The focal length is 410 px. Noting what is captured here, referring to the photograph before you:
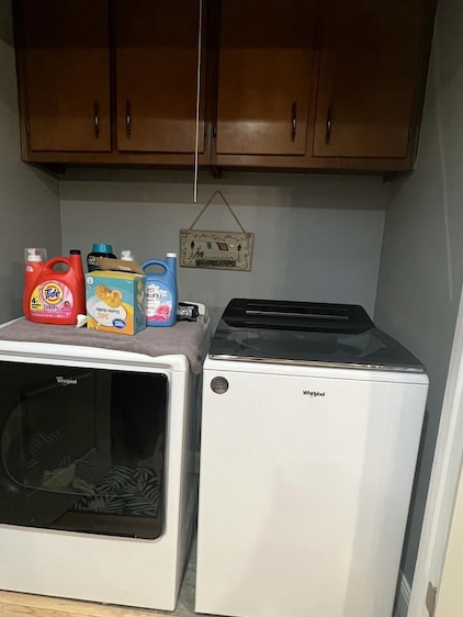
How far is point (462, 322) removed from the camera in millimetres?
987

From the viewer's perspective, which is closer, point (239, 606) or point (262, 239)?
point (239, 606)

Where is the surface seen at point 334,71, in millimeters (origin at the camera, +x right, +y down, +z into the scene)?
(369, -851, 1530)

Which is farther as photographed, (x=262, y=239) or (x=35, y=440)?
(x=262, y=239)

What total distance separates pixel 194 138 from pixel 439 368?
1201 mm

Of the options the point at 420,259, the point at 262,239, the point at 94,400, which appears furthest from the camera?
the point at 262,239

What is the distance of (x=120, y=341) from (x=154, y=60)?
43.3 inches

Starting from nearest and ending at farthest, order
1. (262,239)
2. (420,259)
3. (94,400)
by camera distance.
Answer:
(94,400) → (420,259) → (262,239)

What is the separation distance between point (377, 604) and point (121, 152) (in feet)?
6.05

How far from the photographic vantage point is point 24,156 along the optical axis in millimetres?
1698

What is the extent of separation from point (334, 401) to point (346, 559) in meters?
0.52

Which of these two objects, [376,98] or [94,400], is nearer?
[94,400]

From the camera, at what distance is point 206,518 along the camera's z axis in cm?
124

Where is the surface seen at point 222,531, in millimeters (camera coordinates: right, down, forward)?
(-30, 698, 1240)

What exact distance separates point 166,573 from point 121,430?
0.51 metres

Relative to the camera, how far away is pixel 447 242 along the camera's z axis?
4.14 ft

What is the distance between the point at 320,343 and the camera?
1308 millimetres

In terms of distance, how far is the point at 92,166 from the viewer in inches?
77.1

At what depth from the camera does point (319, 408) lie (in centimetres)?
115

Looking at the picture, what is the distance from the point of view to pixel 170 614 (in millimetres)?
1312

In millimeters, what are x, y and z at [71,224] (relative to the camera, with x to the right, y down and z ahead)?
(-806, -417, 2060)

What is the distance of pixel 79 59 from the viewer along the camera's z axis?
63.2 inches

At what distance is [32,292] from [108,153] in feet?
2.18
